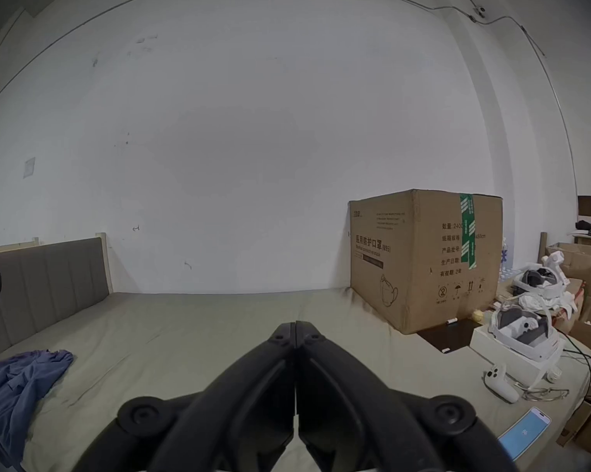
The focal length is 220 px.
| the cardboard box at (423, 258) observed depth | 64.3cm. |
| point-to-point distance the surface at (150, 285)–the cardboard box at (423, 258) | 140.0cm. |
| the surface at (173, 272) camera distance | 113.9cm. |
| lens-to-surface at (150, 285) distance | 112.2cm. |
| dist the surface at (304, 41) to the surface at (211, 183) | 116.8cm. |
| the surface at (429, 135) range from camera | 125.0cm. |
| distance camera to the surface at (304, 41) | 111.6cm. |
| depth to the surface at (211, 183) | 113.6cm. |
